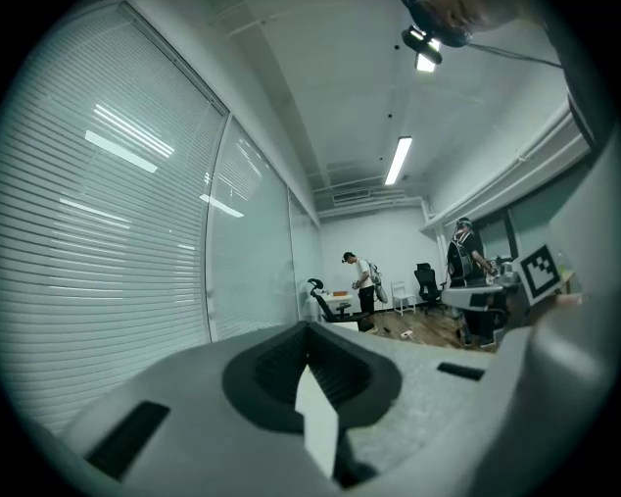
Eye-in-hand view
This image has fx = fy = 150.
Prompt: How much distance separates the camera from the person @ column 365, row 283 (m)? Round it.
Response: 2.4 m, roughly.

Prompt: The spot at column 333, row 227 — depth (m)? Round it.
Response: Depth: 3.9 m.

